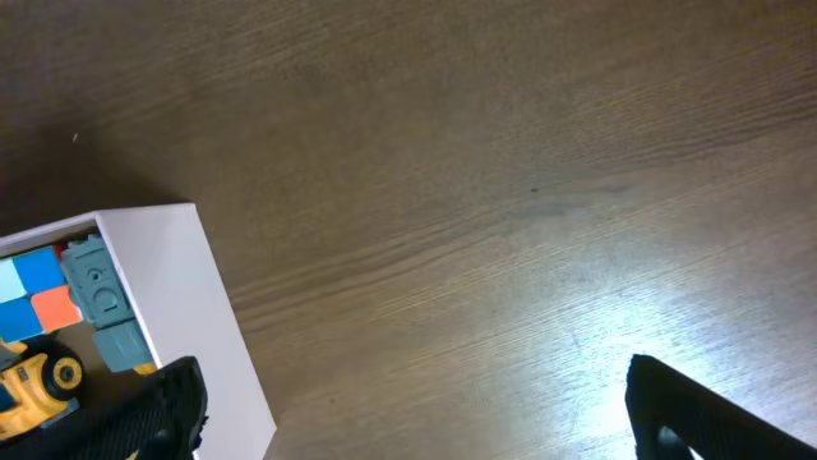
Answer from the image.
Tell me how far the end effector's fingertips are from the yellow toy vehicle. About 30.7 cm straight-line.
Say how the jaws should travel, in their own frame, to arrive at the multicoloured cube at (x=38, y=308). The gripper should go 22.6 cm left, 7.9 cm down and 13.6 cm forward.
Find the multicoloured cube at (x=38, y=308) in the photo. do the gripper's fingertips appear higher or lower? In the photo, the gripper's fingertips appear lower than the multicoloured cube at (x=38, y=308).
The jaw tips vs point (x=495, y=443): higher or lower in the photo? In the photo, the jaw tips appear higher than point (x=495, y=443).
